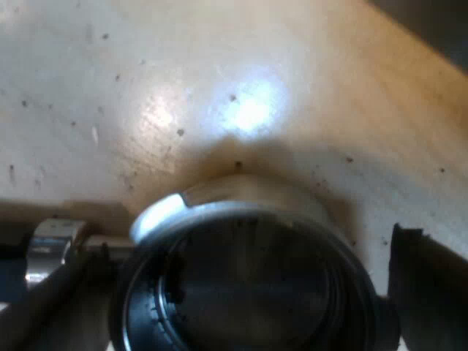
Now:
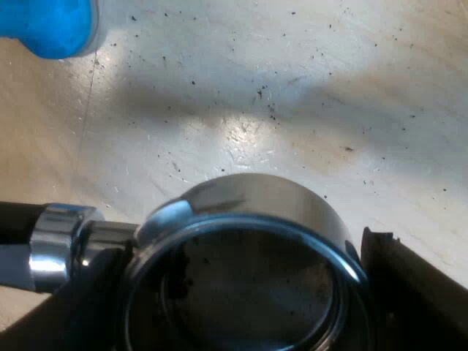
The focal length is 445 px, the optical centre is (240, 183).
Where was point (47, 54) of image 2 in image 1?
out of view
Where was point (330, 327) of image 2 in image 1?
moved
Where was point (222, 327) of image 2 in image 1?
moved
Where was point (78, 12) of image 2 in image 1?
out of view
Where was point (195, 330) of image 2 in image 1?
moved
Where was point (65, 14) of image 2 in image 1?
out of view
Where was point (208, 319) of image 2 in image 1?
moved
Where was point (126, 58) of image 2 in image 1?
out of view
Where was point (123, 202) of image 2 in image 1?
out of view
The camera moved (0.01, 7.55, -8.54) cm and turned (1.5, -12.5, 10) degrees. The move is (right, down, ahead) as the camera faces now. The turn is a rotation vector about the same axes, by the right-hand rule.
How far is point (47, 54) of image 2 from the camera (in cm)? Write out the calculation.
In image 1: out of view, so can't triangulate
Depth by eye ≈ 24.3 cm
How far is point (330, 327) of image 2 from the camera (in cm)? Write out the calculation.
In image 1: it moved, so can't triangulate
Depth by eye ≈ 12.7 cm
